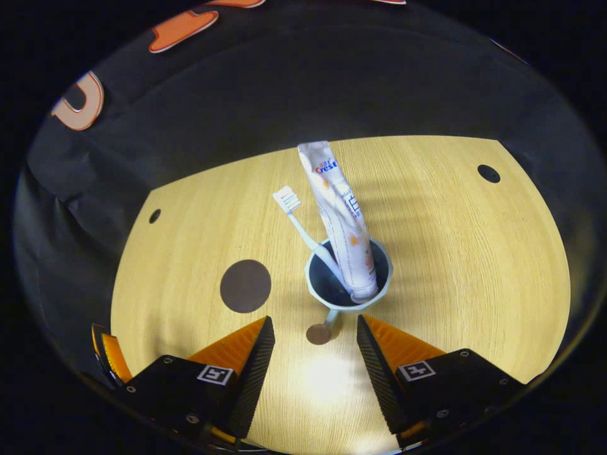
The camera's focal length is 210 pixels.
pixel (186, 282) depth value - 305 mm
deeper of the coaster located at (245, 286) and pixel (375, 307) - The coaster located at (245, 286)
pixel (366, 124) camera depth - 373 mm
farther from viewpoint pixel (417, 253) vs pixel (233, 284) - Pixel (233, 284)
